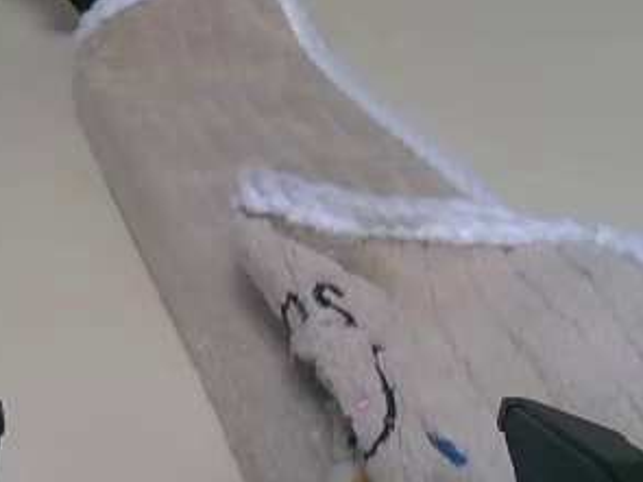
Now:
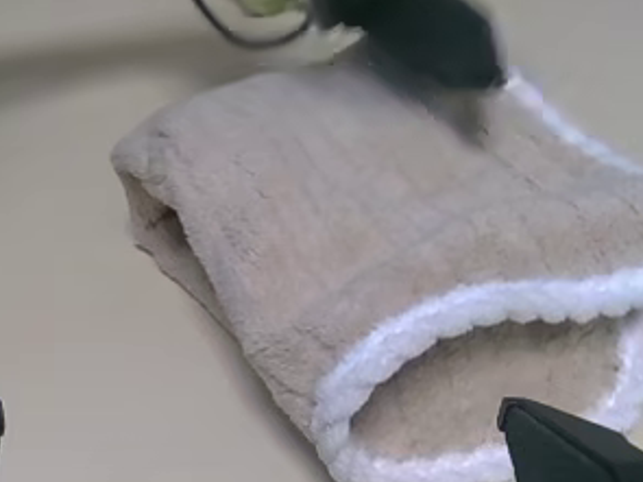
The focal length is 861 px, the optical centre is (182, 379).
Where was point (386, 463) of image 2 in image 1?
moved
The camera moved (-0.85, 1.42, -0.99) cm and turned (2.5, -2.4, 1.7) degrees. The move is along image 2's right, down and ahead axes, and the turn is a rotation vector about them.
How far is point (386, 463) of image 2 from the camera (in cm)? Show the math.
In image 1: it moved, so can't triangulate
Estimated depth: about 21.9 cm
